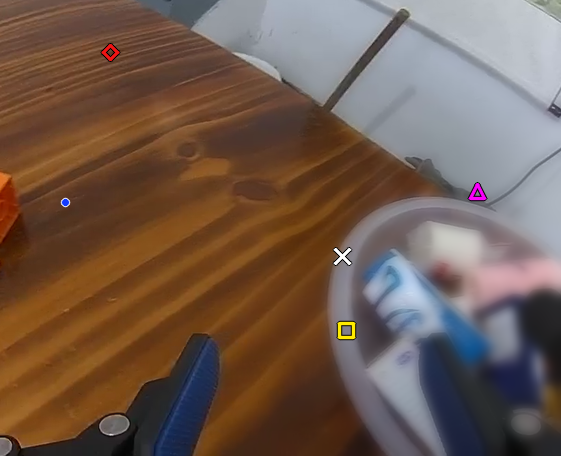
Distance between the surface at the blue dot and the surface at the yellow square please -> 7.5 inches
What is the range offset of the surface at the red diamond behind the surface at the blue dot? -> 5.7 inches
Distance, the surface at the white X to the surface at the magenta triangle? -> 42.8 inches
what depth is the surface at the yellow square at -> 7.5 inches
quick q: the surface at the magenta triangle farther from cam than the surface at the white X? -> yes
